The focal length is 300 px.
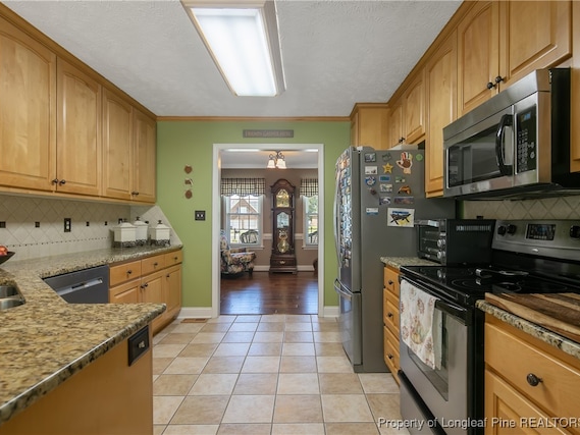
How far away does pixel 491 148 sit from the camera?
140cm

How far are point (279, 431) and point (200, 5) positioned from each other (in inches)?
89.6

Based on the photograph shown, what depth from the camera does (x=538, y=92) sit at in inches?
42.7

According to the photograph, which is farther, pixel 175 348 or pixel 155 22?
pixel 175 348

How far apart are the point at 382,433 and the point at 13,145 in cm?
267

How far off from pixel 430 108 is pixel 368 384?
2019mm

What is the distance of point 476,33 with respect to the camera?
160 cm

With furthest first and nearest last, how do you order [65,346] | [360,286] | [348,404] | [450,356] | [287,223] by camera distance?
[287,223]
[360,286]
[348,404]
[450,356]
[65,346]

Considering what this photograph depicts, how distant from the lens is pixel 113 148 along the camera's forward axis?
9.37ft

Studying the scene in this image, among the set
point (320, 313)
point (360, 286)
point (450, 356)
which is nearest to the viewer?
point (450, 356)

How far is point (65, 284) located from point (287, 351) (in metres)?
1.71

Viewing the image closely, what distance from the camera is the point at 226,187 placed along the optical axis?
23.0ft

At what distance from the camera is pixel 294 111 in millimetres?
3370

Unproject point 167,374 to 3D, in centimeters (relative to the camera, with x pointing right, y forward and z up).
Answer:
(-90, 229, -117)

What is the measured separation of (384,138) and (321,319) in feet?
7.02

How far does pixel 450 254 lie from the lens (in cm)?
181

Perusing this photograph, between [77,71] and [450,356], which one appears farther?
[77,71]

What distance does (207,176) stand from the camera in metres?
3.66

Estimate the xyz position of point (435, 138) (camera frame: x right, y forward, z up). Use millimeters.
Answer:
(1012, 2058, 551)

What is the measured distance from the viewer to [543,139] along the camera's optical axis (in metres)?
1.08

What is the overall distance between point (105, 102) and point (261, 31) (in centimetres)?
174

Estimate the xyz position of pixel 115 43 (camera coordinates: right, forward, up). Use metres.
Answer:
(-1.19, 2.13, 1.20)

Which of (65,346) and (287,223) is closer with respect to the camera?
(65,346)
